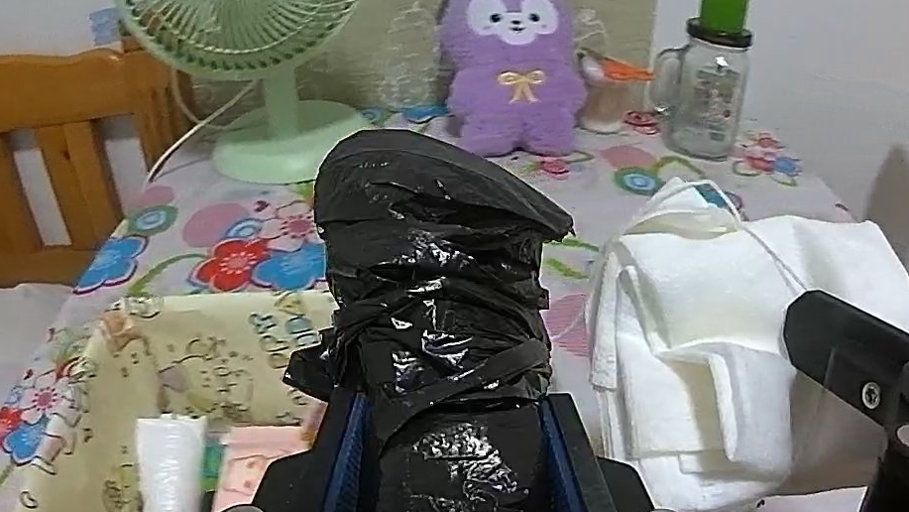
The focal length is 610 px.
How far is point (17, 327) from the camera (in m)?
0.494
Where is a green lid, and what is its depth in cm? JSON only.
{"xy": [725, 7], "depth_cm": 52.8}
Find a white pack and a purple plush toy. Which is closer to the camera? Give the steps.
White pack: pixel (699, 331), depth ≈ 13.4 cm
Purple plush toy: pixel (515, 54), depth ≈ 57.1 cm
Depths: 13.4 < 57.1
Answer: white pack
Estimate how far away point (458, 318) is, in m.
0.117
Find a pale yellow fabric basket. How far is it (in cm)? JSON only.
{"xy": [124, 351], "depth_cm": 25.0}
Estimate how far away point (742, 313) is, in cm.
13.2
